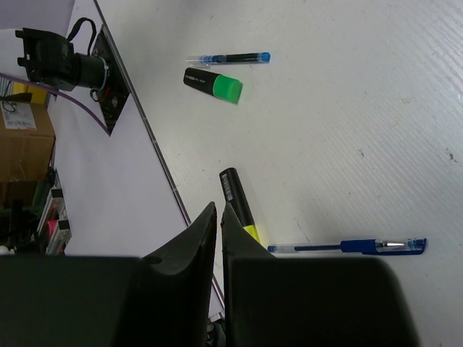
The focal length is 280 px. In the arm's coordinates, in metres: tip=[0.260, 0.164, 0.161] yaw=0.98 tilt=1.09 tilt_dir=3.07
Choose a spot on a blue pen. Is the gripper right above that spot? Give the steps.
Blue pen: at (406, 246)
Spot straight below the gripper: (339, 195)
Gap right in the image ≈ 0.056 m
Gap up in the image ≈ -0.037 m
Image right, in the arm's axes = (cos(yaw), sin(yaw)) = (cos(0.98), sin(0.98)) = (0.557, 0.830)
Image up, in the arm's axes = (-sin(yaw), cos(yaw)) = (-0.830, 0.557)
Move = gap right × image right + gap up × image up = 0.056 × (0.557, 0.830) + (-0.037) × (-0.830, 0.557) = (0.062, 0.026) m
New position = tip + move = (0.260, 0.164) + (0.062, 0.026) = (0.322, 0.190) m
Length of the move = √(0.062² + 0.026²) = 0.067 m
Lined up (within 0.02 m)? 0.067 ≥ 0.02, so no
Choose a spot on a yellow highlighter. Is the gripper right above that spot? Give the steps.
Yellow highlighter: at (234, 193)
Spot straight below the gripper: (339, 195)
Gap right in the image ≈ -0.121 m
Gap up in the image ≈ -0.004 m
Image right, in the arm's axes = (cos(yaw), sin(yaw)) = (cos(0.98), sin(0.98)) = (0.557, 0.830)
Image up, in the arm's axes = (-sin(yaw), cos(yaw)) = (-0.830, 0.557)
Move = gap right × image right + gap up × image up = -0.121 × (0.557, 0.830) + (-0.004) × (-0.830, 0.557) = (-0.064, -0.103) m
New position = tip + move = (0.260, 0.164) + (-0.064, -0.103) = (0.196, 0.061) m
Length of the move = √((-0.064)² + (-0.103)²) = 0.121 m
Lined up (within 0.02 m)? 0.121 ≥ 0.02, so no
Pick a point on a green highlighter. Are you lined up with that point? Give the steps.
Green highlighter: at (219, 86)
Spot straight below the gripper: (339, 195)
Gap right in the image ≈ -0.138 m
Gap up in the image ≈ 0.123 m
Image right, in the arm's axes = (cos(yaw), sin(yaw)) = (cos(0.98), sin(0.98)) = (0.557, 0.830)
Image up, in the arm's axes = (-sin(yaw), cos(yaw)) = (-0.830, 0.557)
Move = gap right × image right + gap up × image up = -0.138 × (0.557, 0.830) + 0.123 × (-0.830, 0.557) = (-0.179, -0.046) m
New position = tip + move = (0.260, 0.164) + (-0.179, -0.046) = (0.081, 0.118) m
Length of the move = √((-0.179)² + (-0.046)²) = 0.185 m
Lined up (within 0.02 m)? 0.185 ≥ 0.02, so no
